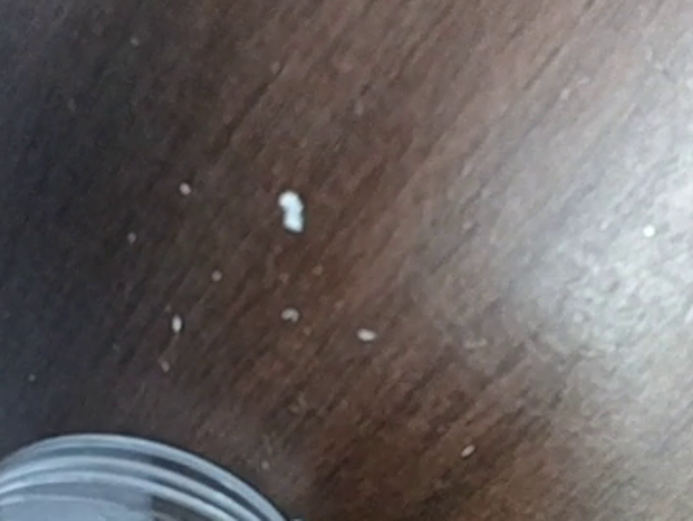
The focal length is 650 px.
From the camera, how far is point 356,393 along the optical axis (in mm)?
90

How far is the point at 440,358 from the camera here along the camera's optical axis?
8.7 cm

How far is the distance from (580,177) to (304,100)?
0.037m

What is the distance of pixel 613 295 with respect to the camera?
8.3cm

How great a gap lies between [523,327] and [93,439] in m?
0.069

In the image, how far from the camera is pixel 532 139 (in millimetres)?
80

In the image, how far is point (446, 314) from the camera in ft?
0.282

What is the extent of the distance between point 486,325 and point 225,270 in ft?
0.120

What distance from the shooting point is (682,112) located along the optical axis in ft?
0.251

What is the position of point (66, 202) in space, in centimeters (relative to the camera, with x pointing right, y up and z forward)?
(-4.1, 0.9, 8.9)

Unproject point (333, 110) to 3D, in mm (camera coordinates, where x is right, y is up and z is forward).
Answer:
(-2, 19, 82)

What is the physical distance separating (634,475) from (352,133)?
0.065 metres

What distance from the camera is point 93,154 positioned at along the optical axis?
0.087 m

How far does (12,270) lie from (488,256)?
2.83 inches

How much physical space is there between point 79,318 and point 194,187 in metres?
0.028

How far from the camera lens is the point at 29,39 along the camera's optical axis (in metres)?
0.085

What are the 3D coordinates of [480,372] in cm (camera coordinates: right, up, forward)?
(1.9, -1.5, 8.7)

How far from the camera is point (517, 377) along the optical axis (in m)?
0.087
